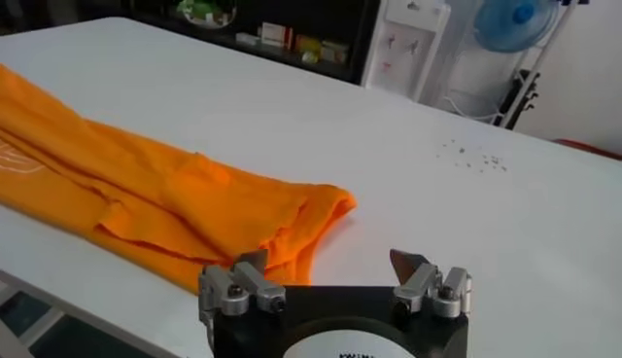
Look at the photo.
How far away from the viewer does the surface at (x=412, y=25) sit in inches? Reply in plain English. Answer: The distance from the camera to the surface at (x=412, y=25) is 54.7 inches.
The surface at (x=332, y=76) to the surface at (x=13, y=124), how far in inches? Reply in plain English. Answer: The straight-line distance between the surface at (x=332, y=76) and the surface at (x=13, y=124) is 59.2 inches.
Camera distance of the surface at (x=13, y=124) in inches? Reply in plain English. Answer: In camera coordinates, the surface at (x=13, y=124) has a depth of 14.7 inches.
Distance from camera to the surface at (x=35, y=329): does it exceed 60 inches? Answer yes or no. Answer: No.
